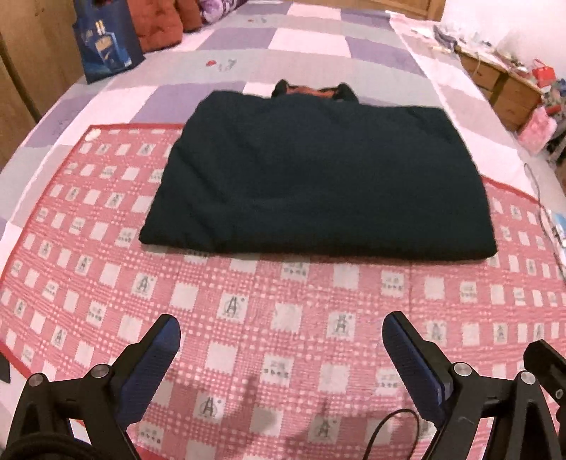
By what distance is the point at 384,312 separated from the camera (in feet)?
0.934

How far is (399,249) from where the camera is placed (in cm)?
30.0

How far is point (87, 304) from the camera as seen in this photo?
269 millimetres

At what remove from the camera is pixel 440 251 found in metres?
0.293

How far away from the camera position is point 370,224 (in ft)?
0.996

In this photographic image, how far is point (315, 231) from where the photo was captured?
30.6 centimetres

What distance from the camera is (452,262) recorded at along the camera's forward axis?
300mm

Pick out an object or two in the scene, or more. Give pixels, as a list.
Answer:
- pink checked mat (283, 318)
- large dark navy garment (318, 176)

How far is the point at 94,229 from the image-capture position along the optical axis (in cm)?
32.9
